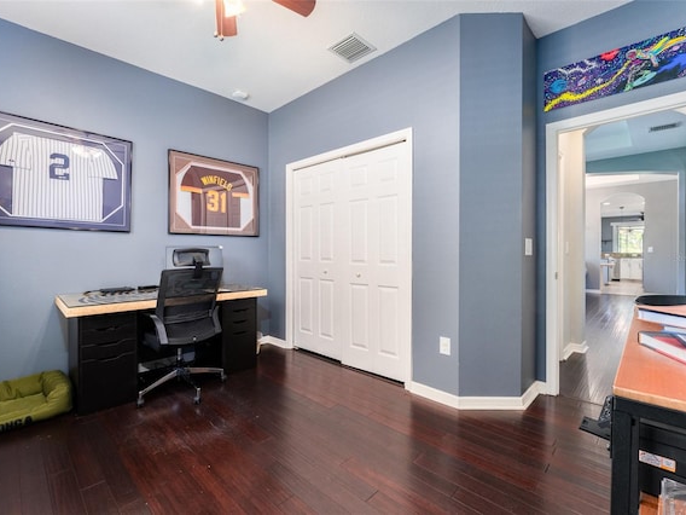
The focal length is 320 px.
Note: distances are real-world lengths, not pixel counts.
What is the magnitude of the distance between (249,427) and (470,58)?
301cm

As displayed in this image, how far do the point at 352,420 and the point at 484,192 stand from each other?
6.13 feet

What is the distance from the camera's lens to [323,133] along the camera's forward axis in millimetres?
3373

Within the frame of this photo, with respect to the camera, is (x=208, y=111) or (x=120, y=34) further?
(x=208, y=111)

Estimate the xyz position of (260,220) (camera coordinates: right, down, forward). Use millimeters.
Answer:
(-1018, -448, 3897)

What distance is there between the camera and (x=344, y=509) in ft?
4.70

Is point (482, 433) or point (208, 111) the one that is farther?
point (208, 111)

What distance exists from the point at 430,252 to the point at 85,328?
101 inches

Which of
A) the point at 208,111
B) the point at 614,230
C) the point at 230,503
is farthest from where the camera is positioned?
the point at 614,230

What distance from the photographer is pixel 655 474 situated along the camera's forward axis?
86 cm

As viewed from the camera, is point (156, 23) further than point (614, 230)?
No

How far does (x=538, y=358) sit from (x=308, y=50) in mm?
3191

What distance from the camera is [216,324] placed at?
272cm

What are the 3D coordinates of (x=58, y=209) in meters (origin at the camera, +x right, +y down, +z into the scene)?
(-2.28, -0.38, 2.48)

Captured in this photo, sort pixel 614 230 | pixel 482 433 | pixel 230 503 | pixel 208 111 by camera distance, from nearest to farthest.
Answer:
pixel 230 503 < pixel 482 433 < pixel 208 111 < pixel 614 230

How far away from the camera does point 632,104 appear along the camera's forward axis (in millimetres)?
2284

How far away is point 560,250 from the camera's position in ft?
9.69

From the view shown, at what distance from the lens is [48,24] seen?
2.35 m

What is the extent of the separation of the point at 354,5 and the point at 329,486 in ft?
9.73

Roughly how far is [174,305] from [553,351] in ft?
9.81

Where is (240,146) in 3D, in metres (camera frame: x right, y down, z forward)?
(-1.19, -1.28, 3.69)

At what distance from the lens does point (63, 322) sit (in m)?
2.52

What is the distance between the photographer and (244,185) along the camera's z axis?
12.2 feet
